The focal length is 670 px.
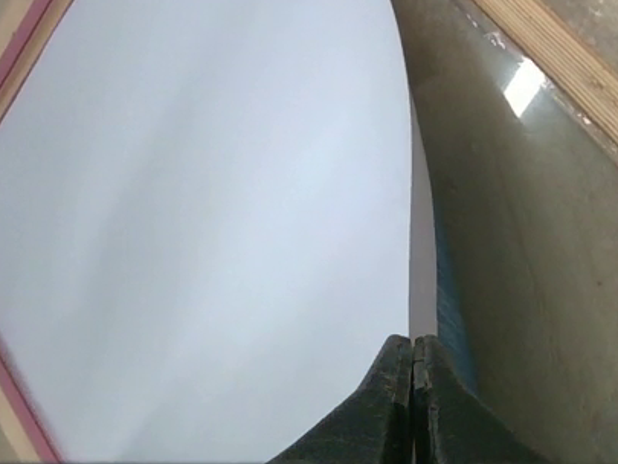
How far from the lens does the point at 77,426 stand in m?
0.36

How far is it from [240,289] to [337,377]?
62mm

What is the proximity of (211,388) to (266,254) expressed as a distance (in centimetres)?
6.8

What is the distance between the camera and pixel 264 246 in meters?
0.29

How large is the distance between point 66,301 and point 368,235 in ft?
0.60

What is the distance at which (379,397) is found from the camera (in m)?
0.10

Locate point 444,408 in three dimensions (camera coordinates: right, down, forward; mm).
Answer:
(20, 26, 96)

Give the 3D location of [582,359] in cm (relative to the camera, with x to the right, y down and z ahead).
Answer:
(9.6, 4.5, 22.0)

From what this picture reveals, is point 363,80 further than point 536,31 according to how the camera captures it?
Yes

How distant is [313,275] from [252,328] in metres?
0.04

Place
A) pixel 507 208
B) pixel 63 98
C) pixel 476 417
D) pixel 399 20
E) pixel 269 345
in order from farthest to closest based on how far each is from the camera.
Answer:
pixel 63 98
pixel 269 345
pixel 399 20
pixel 507 208
pixel 476 417

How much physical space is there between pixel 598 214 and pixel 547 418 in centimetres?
7.6

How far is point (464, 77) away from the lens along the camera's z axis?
25.0cm

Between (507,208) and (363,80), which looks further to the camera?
(363,80)

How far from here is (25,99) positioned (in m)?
0.38

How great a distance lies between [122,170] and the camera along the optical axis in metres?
0.35

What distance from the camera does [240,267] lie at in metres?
0.30

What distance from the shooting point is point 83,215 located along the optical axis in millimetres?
362

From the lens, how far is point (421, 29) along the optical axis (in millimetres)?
262

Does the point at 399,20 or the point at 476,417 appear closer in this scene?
the point at 476,417

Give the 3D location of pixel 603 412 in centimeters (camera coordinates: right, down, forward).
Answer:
(10.3, 6.3, 21.5)

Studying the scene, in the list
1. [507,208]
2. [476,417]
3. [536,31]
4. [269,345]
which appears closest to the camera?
[476,417]

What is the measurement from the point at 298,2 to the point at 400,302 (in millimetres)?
133
